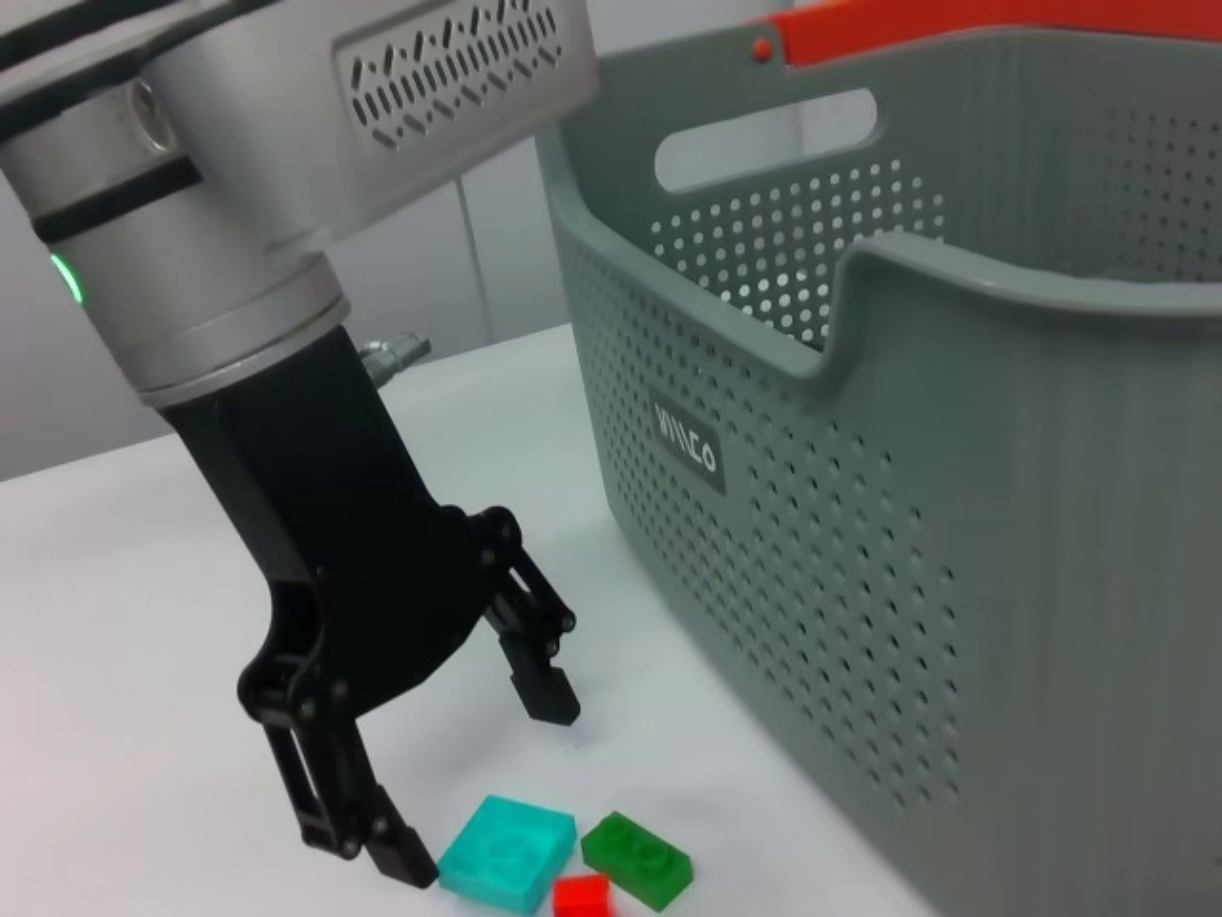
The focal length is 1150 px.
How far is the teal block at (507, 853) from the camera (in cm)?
35.1
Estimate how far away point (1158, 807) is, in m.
0.24
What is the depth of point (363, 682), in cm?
29.3
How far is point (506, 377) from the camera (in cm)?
68.8
